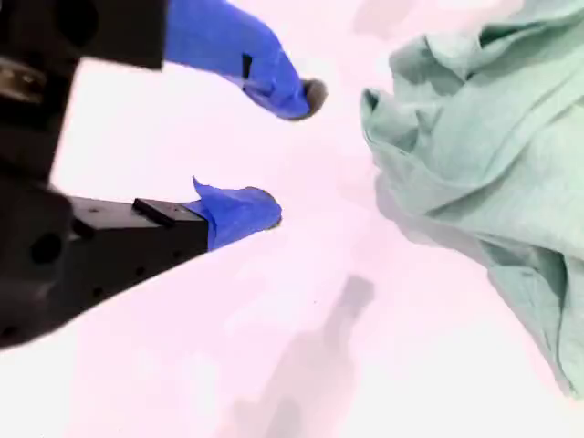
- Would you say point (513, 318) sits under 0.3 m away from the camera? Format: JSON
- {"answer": true}
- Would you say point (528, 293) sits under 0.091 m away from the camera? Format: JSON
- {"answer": false}
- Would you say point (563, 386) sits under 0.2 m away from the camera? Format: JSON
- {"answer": true}
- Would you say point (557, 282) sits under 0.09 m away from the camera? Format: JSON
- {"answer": false}
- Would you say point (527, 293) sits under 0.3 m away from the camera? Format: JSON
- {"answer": true}
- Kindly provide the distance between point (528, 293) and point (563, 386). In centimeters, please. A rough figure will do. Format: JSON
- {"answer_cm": 4}
